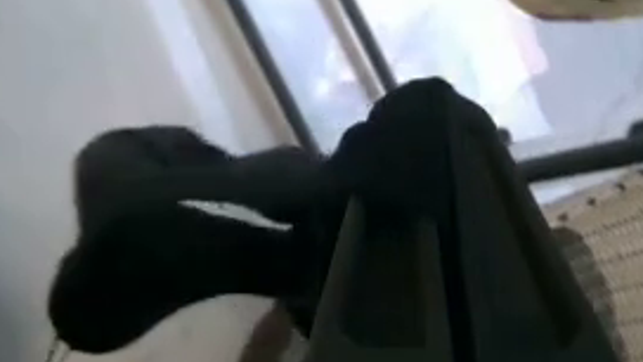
the spot at pixel x=637, y=285 distance to camera	28.2 inches
the spot at pixel x=258, y=332 distance to camera	35.5 inches
the spot at pixel x=459, y=24 distance to camera	42.1 inches
